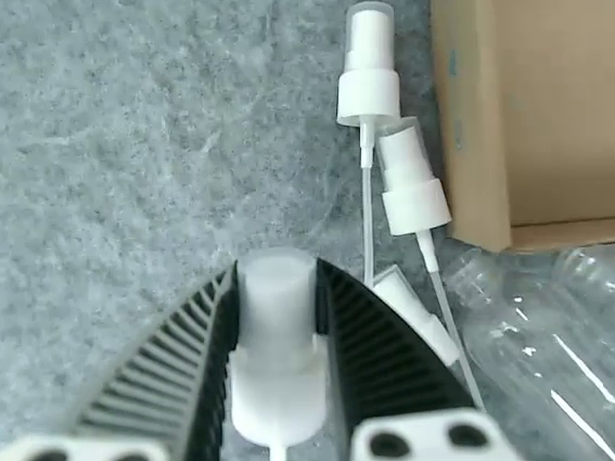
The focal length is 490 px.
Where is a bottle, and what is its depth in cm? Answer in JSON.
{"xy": [533, 340], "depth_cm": 18.9}
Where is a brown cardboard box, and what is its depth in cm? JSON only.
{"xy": [545, 42], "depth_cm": 18.5}
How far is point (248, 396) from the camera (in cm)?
13.2
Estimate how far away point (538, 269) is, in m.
0.18
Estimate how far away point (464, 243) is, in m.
0.19
